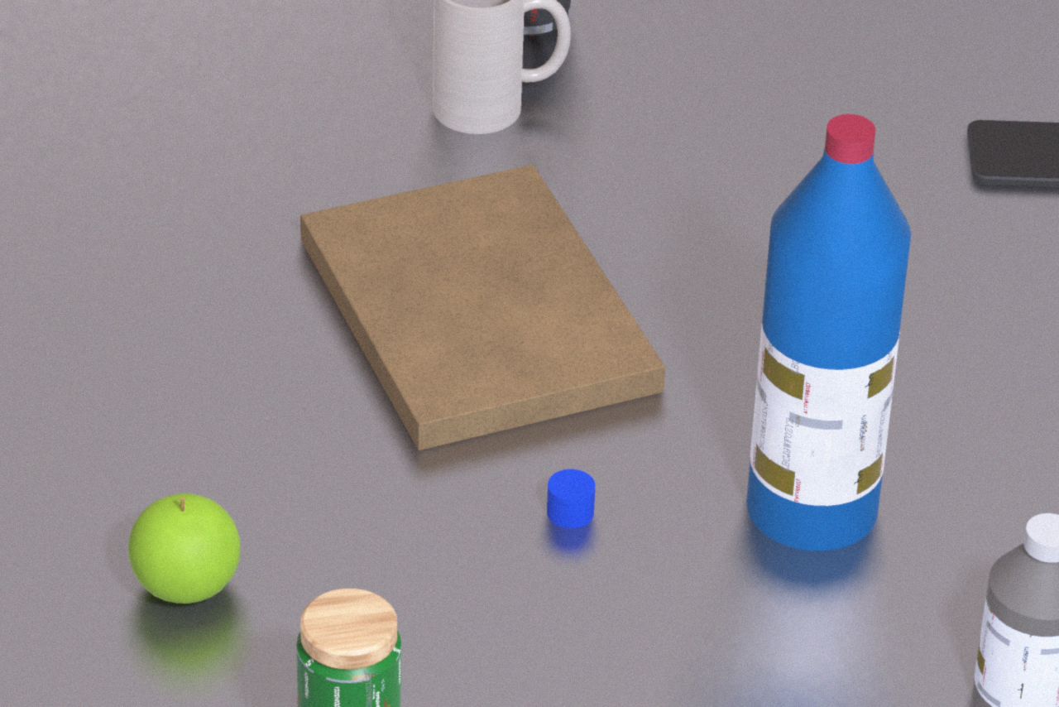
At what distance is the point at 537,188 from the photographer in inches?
104.69

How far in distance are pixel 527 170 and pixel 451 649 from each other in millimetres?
479

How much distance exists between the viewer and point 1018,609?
2219 mm

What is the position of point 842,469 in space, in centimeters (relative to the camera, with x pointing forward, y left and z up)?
(236.1, -20.2, -7.5)

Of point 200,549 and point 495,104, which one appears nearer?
point 200,549

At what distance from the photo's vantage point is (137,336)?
2.555 m

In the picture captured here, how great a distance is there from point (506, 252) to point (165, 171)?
0.919ft

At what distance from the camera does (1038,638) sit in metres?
2.225

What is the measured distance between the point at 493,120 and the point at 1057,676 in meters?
0.713

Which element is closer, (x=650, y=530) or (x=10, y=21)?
(x=650, y=530)

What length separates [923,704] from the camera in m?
2.297

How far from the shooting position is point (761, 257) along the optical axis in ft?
8.669

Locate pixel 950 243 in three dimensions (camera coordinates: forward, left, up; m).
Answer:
(2.661, -0.306, 0.080)

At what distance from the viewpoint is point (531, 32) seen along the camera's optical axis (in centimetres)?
284.0

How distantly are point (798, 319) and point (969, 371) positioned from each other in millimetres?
298

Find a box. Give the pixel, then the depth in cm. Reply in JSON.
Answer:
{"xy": [480, 306], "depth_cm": 255.2}

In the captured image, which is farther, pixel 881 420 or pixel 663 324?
pixel 663 324

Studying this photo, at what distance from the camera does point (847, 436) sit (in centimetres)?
234.3

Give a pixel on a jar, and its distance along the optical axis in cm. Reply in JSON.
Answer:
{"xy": [348, 651], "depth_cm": 214.6}
